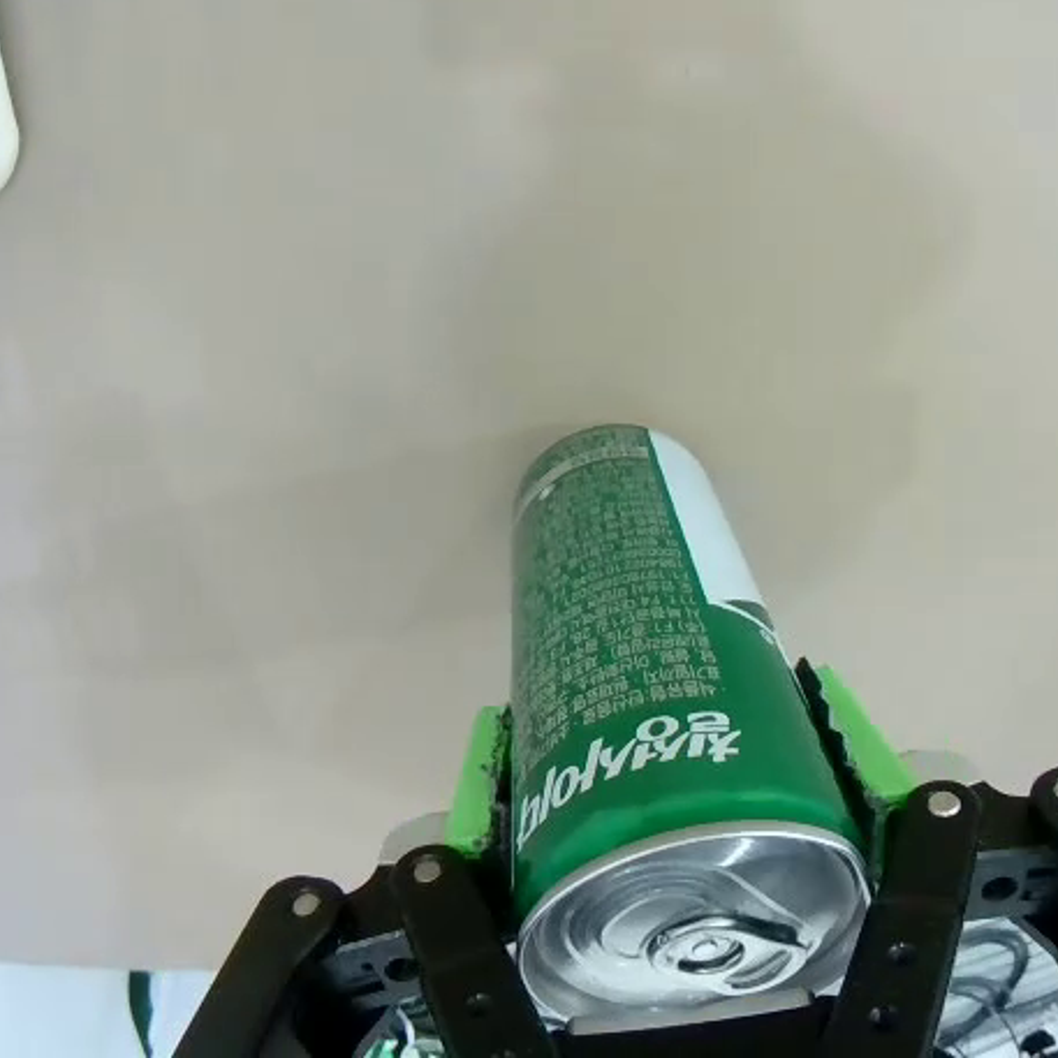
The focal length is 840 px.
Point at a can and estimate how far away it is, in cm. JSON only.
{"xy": [686, 855], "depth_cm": 9.4}
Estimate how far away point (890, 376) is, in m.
0.21
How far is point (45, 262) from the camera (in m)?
0.18
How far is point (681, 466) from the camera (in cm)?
18.9
